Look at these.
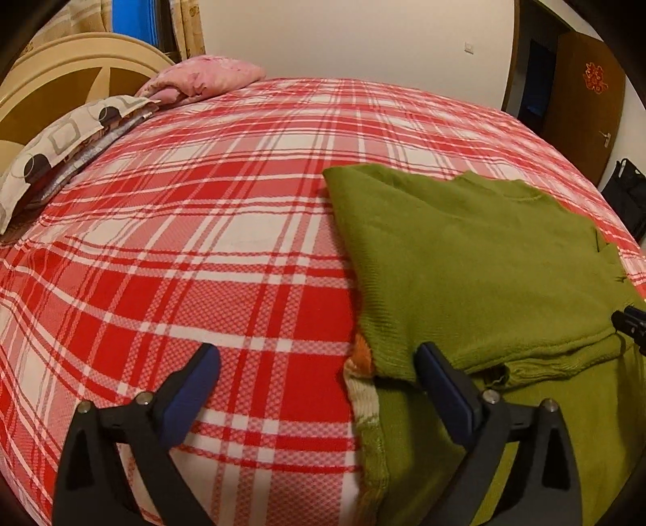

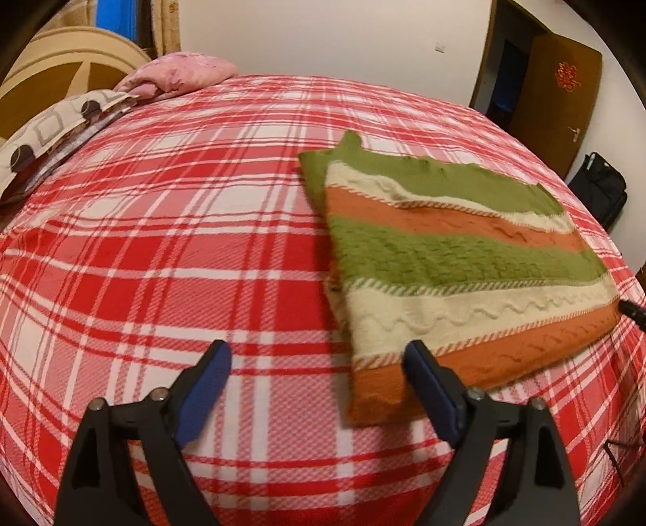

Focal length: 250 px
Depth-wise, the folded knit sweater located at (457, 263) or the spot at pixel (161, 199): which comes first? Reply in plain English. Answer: The folded knit sweater located at (457, 263) is closer to the camera.
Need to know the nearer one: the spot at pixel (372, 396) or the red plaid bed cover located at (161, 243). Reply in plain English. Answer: Looks like the spot at pixel (372, 396).
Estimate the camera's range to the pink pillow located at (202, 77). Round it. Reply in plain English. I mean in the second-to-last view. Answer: The depth is 57 cm.
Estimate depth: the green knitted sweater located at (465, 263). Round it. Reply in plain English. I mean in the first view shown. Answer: Its depth is about 14 cm.
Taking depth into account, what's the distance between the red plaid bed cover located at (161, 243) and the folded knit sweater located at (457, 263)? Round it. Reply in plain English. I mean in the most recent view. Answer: 20 cm
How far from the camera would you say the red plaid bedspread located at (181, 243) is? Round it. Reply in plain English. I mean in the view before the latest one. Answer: Looks like 16 cm.
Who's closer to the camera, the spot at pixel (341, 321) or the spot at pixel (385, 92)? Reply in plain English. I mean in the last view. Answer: the spot at pixel (341, 321)
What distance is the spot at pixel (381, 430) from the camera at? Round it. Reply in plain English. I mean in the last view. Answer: Somewhere near 9 cm.
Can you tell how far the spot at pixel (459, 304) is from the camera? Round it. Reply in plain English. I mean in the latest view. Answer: Depth: 12 cm.
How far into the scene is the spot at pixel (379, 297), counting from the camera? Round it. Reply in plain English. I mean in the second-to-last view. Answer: It's about 12 cm away.
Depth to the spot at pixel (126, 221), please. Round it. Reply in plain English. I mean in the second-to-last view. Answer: Looks like 18 cm.
